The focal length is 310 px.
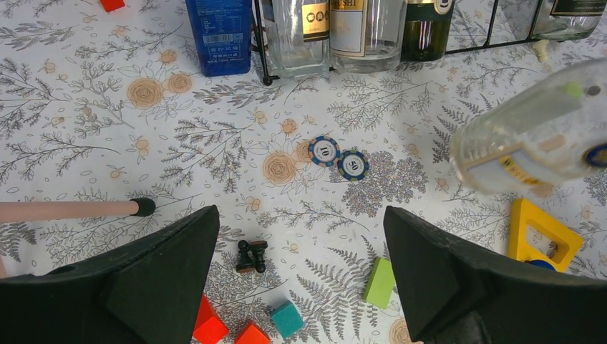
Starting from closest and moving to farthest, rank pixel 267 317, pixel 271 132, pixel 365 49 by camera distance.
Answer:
pixel 267 317 < pixel 365 49 < pixel 271 132

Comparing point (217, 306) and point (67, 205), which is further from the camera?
point (217, 306)

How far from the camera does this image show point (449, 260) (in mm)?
86

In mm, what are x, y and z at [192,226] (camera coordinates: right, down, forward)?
(-42, 19, 115)

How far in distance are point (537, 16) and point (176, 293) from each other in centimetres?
60.4

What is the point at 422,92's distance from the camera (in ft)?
1.426

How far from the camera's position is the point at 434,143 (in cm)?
41.5

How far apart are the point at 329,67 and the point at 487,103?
24.8cm

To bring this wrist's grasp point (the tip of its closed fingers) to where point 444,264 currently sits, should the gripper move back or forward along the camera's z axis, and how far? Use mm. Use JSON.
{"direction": "back", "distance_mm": 61}

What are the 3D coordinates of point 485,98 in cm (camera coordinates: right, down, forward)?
(26.8, -11.4, 45.2)

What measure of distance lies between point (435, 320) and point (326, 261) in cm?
25.8

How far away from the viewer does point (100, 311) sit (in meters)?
0.062

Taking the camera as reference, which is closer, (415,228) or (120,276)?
(120,276)

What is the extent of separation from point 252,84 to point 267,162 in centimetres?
10.5

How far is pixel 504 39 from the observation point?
0.494m

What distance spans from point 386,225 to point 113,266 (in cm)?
11.2

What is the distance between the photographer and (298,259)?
0.342m

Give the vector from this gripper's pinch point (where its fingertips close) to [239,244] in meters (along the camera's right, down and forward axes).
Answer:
(-0.068, 0.055, 0.178)

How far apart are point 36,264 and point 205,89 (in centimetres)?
25.0

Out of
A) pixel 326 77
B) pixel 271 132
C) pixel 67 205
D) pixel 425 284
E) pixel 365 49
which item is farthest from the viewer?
pixel 326 77

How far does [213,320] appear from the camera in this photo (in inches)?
11.48

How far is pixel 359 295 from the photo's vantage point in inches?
13.52

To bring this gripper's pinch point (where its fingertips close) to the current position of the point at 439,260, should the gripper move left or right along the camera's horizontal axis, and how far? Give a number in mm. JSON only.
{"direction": "right", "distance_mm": 43}

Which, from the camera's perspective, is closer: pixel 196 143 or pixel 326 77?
pixel 196 143

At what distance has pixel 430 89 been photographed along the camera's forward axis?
438 millimetres

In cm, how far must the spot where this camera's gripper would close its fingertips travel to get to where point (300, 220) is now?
20.8

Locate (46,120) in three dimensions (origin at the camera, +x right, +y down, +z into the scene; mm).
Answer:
(-284, -61, 334)
